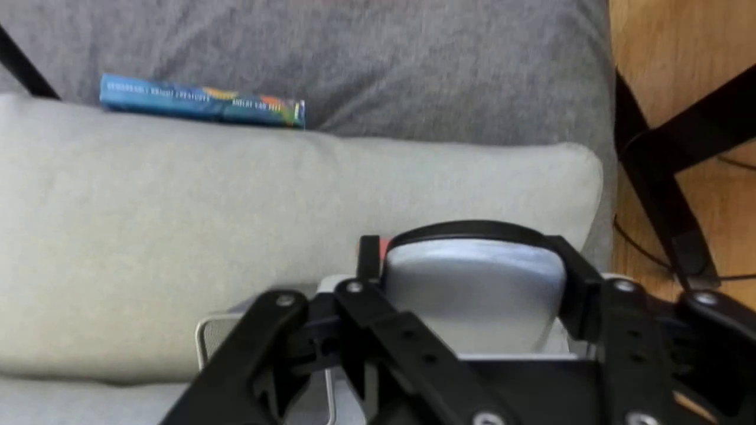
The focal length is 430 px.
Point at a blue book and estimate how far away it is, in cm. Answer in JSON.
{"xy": [201, 102], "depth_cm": 55.7}
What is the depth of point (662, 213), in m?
1.064
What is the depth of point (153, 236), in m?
0.438
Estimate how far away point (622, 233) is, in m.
1.113
